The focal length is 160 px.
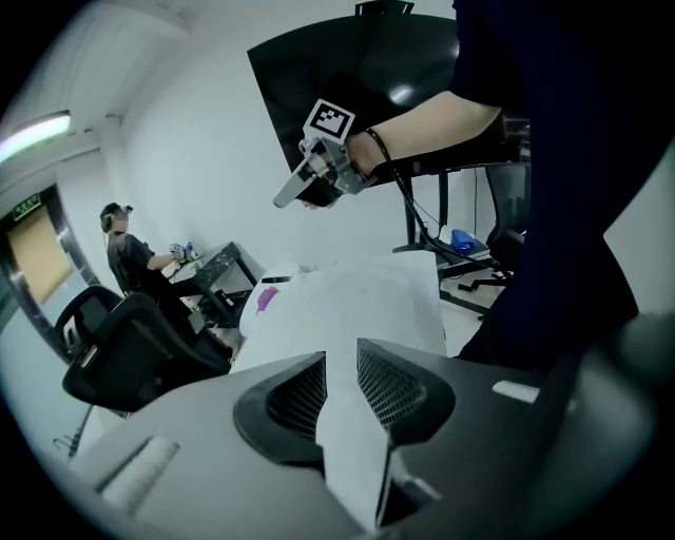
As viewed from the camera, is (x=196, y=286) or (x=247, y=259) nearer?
(x=196, y=286)

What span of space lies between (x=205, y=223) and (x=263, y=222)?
60.5 centimetres

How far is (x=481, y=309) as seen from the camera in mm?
868

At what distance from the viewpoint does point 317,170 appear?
23.3 cm

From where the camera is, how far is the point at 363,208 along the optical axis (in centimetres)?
103.3

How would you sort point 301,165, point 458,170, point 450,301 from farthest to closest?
point 450,301, point 458,170, point 301,165

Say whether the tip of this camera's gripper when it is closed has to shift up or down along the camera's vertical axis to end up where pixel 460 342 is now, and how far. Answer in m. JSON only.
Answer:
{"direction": "down", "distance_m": 0.455}

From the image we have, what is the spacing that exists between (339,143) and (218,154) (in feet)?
4.01

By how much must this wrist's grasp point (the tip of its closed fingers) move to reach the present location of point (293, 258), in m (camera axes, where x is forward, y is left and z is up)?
(1.190, 0.389, 0.108)

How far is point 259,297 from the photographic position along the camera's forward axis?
102.2 cm

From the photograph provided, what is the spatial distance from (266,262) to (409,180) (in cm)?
124.2

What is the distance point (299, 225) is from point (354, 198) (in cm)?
44.2

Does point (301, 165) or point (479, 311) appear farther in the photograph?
point (479, 311)

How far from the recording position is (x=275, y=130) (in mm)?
449

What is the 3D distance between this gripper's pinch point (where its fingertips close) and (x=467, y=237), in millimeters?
852

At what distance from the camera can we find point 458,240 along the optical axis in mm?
668

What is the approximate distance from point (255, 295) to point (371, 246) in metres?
0.95

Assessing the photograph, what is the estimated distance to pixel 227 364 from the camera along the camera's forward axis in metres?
0.60

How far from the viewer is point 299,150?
0.49m

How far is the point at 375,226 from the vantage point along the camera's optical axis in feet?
3.60

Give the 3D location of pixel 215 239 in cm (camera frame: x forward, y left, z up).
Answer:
(123.1, 112.6, 23.3)

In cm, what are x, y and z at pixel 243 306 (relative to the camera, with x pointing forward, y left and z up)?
(125.2, 84.4, -36.0)

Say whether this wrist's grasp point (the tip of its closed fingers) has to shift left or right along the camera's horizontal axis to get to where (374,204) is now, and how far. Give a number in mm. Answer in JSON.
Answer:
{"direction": "right", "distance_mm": 229}

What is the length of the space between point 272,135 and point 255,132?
12.6cm

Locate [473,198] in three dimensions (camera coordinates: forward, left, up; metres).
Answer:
(0.903, -0.966, 0.483)

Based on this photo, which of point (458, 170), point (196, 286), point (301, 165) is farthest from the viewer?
point (196, 286)

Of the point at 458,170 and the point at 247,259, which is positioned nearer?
the point at 458,170
